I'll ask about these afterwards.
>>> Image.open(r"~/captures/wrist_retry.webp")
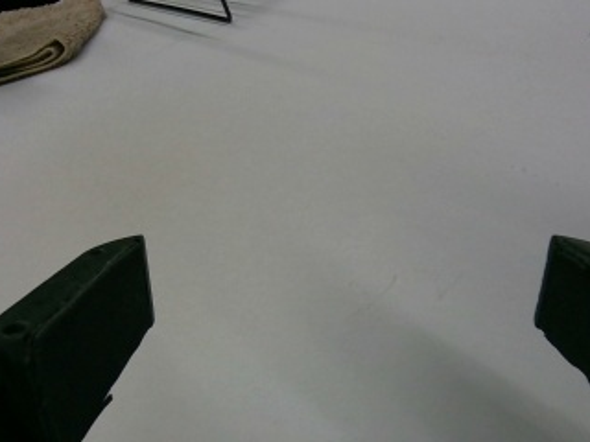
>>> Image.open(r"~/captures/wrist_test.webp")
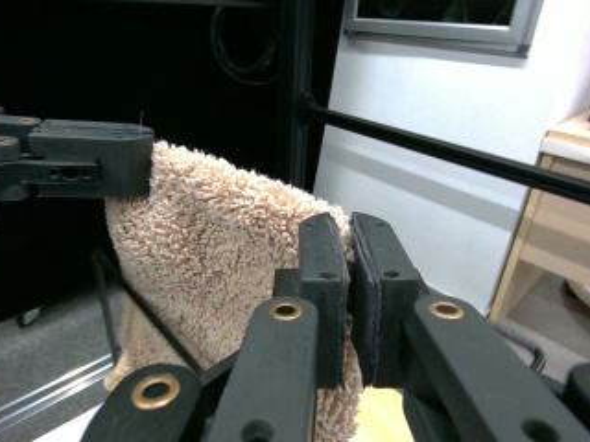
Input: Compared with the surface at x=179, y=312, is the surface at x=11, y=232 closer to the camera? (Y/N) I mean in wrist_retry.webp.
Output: N
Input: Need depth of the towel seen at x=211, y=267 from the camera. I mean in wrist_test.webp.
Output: 0.17 metres
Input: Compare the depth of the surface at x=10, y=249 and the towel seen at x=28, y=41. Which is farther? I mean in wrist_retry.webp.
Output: The towel seen at x=28, y=41
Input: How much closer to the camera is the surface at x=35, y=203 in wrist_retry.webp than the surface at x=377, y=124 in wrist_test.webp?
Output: 0.86 metres
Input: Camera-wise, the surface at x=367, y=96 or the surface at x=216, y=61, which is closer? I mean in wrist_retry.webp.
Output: The surface at x=367, y=96
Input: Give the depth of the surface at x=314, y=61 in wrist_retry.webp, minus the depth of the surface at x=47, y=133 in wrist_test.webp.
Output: 0.14 metres
